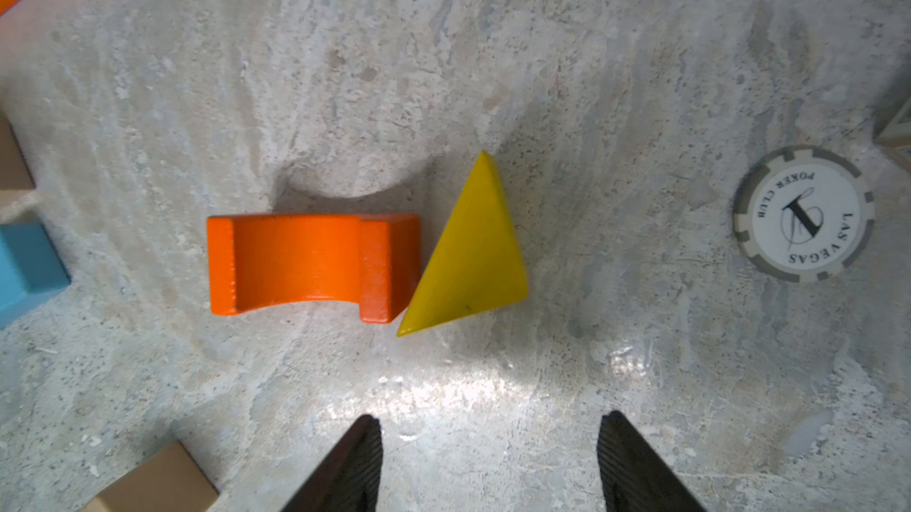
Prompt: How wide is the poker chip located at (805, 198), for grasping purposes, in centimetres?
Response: Around 4.2 centimetres.

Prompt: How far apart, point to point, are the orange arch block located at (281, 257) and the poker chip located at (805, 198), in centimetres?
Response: Around 17.0 centimetres.

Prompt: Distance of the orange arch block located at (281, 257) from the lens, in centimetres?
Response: Around 11.7 centimetres.

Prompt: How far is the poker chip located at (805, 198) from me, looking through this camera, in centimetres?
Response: Around 12.0 centimetres.

